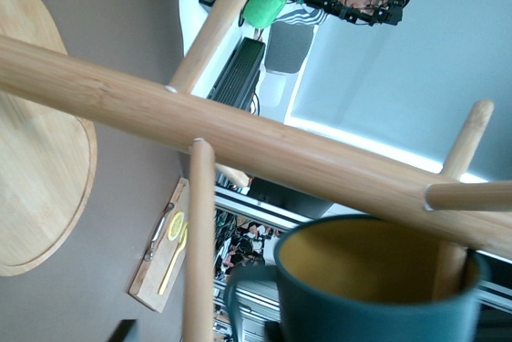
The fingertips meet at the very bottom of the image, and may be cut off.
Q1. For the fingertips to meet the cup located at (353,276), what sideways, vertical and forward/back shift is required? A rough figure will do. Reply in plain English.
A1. Should be 3 in to the right, 1 in up and 0 in forward.

